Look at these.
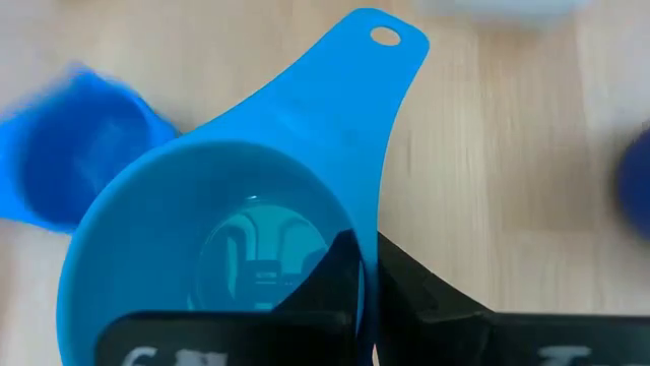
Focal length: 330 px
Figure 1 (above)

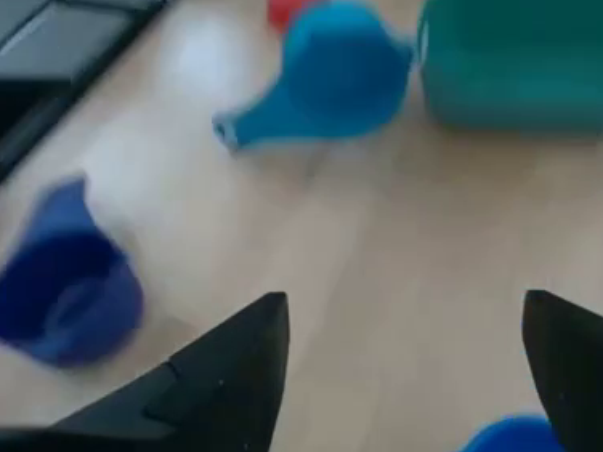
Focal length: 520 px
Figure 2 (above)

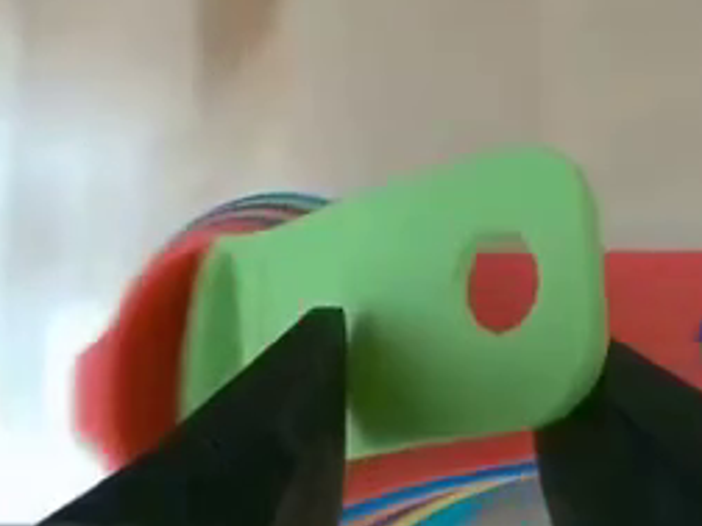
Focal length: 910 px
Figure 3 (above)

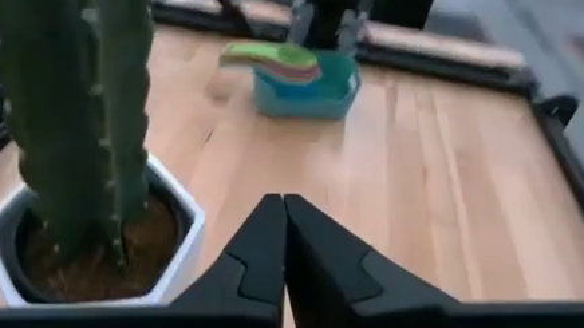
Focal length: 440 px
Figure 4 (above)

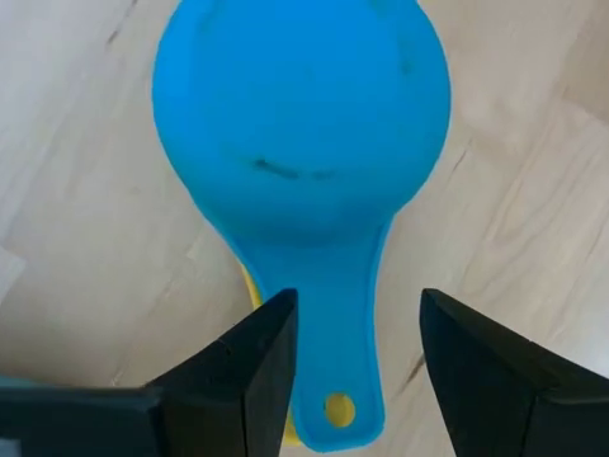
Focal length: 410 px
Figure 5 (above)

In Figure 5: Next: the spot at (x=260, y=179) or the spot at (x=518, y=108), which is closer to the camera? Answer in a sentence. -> The spot at (x=260, y=179) is closest.
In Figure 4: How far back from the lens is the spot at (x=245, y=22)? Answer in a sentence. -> I'd estimate 772 mm.
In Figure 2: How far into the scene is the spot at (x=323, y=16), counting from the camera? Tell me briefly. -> Somewhere near 325 mm.
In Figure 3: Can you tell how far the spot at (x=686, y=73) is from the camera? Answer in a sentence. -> Its depth is about 197 mm.
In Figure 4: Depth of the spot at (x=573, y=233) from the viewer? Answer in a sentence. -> The depth is 545 mm.
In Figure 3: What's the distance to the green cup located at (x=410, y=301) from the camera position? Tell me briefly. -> 107 mm or so.
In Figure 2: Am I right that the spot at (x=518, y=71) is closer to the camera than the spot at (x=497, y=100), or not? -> no
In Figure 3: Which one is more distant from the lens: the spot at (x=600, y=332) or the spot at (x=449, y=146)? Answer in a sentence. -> The farther one is the spot at (x=449, y=146).
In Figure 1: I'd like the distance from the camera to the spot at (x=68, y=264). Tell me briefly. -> Around 88 mm.
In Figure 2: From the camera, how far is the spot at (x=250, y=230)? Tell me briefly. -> Estimated at 344 mm.
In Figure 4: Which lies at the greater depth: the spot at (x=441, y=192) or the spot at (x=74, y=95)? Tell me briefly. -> Farther: the spot at (x=441, y=192)
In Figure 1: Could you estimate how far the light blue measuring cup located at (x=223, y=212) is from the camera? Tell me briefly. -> Maybe 132 mm.
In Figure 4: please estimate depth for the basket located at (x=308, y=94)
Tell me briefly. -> About 608 mm.
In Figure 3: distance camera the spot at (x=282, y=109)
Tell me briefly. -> 293 mm, roughly.
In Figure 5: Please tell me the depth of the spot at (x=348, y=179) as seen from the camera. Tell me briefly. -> 99 mm.
